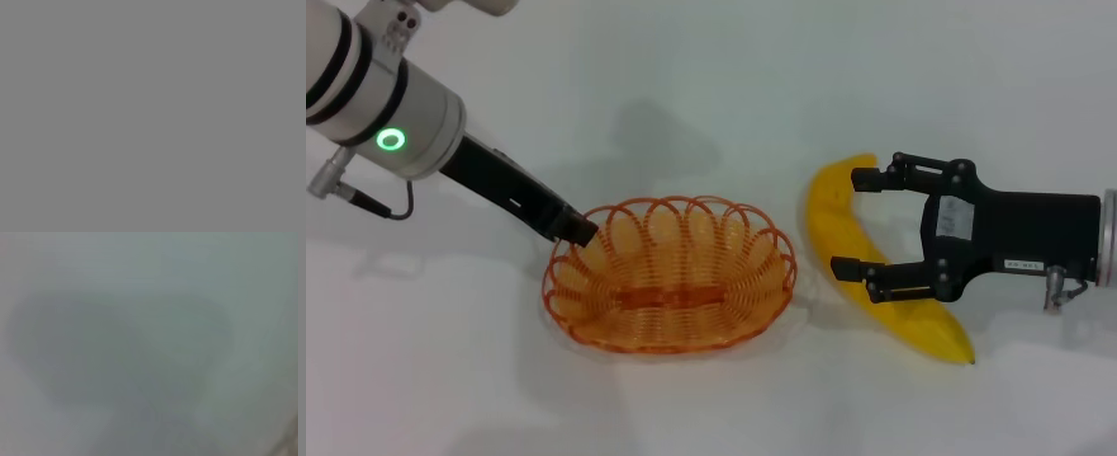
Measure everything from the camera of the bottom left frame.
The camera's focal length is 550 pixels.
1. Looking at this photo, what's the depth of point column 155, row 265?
29.7 cm
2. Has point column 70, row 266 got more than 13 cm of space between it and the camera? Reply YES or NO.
YES
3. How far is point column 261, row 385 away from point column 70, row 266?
11.4 cm
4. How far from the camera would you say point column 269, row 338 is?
28.8 cm
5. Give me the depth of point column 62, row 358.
26.2 cm
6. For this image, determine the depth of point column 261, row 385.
27.5 cm
